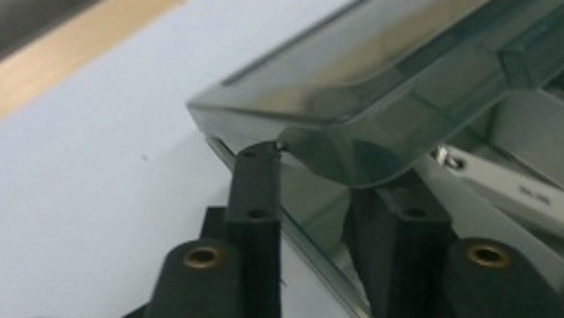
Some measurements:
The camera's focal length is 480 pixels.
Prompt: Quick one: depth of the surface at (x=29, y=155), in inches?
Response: 10.7in.

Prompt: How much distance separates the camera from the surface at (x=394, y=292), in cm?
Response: 7.8cm.

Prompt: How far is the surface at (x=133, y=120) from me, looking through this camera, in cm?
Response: 27.0cm.

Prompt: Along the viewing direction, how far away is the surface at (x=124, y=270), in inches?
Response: 8.4in.

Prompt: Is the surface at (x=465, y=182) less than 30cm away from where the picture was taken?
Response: Yes.

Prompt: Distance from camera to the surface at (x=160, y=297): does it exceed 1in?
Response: Yes.

